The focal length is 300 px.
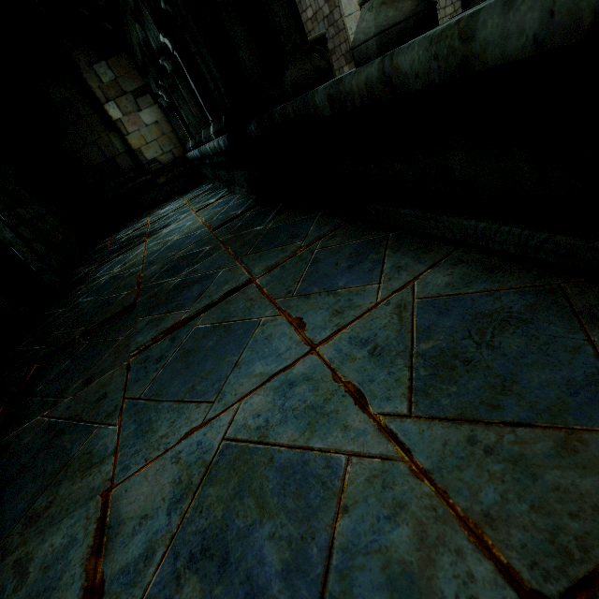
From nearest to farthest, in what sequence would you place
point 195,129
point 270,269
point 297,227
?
1. point 270,269
2. point 297,227
3. point 195,129

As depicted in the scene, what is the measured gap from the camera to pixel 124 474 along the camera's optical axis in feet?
3.99

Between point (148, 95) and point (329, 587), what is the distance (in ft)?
33.5

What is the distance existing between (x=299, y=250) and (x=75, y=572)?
1.90 m

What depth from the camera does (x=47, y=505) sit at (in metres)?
1.26

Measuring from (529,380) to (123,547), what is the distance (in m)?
1.37

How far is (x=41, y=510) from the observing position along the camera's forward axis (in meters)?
1.25

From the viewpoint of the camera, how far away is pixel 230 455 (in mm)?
1081

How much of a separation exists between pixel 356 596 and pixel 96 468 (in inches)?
47.5

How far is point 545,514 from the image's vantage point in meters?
0.64

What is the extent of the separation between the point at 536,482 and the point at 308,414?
0.65 meters

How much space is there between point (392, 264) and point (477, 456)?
1.02 meters

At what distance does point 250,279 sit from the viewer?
2.14 meters

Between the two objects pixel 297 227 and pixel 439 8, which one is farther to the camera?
pixel 439 8

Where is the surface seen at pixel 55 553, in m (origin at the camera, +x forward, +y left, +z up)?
(1.02, 0.83, -0.86)

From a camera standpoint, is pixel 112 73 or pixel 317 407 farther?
pixel 112 73

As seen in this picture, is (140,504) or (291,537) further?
(140,504)

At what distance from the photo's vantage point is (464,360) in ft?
3.26

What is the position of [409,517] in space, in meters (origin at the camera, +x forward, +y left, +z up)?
(0.73, -0.27, -0.53)

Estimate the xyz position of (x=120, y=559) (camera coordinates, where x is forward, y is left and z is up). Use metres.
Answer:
(0.95, 0.57, -0.82)

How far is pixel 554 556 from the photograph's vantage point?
23.2 inches

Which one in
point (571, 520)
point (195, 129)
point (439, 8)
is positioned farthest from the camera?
point (439, 8)

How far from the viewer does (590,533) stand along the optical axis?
1.95 feet
